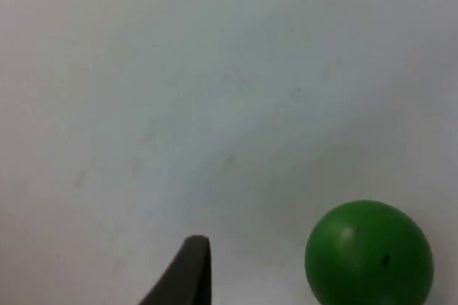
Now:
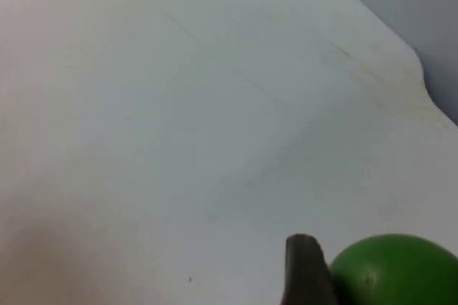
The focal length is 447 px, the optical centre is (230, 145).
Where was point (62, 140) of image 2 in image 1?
out of view
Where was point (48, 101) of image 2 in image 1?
out of view
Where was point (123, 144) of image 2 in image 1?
[41, 28]
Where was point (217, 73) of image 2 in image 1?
out of view
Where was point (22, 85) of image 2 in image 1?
out of view
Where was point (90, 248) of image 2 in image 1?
out of view
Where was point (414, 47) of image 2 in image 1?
out of view
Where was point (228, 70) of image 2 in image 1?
out of view
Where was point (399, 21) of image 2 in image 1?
out of view
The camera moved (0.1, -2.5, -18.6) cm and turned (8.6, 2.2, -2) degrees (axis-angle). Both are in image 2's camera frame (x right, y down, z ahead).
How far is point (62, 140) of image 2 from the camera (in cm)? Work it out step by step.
Match in image 1: out of view, so can't triangulate
Depth by eye ~ 39.8 cm
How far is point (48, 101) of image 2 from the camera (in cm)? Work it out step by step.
Match in image 1: out of view, so can't triangulate
Depth by eye ~ 41.0 cm
